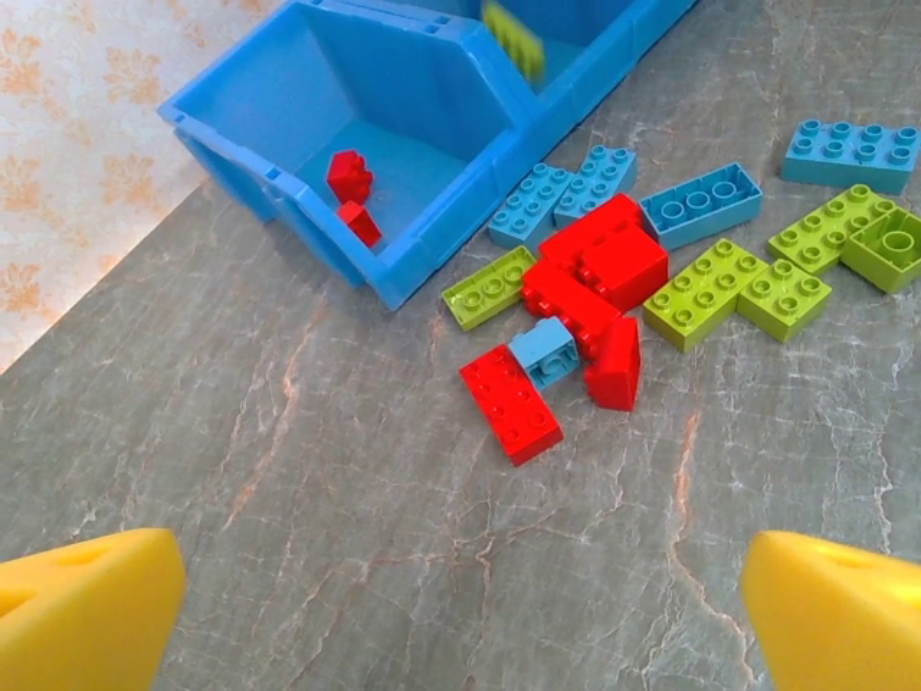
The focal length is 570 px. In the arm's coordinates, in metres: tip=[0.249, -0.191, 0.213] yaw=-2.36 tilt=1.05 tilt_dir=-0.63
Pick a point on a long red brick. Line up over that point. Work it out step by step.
Long red brick: pixel (511, 403)
Where the gripper would land: (588, 657)
Offset right in the image ≈ -0.024 m
Offset up in the image ≈ 0.124 m
Image right, in the arm's axes = (cos(yaw), sin(yaw)) = (cos(-2.36), sin(-2.36)) = (-0.710, -0.704)
Image up, in the arm's axes = (-sin(yaw), cos(yaw)) = (0.704, -0.710)
Move = offset right * image right + offset up * image up = -0.024 * (-0.710, -0.704) + 0.124 * (0.704, -0.710) = (0.104, -0.071) m
Goal = tip + move = (0.249, -0.191) + (0.104, -0.071) = (0.353, -0.262) m
Length of the move = sqrt(0.104^2 + (-0.071)^2) = 0.126 m
Lined up already (within 0.02 m)? 0.126 >= 0.02, so no
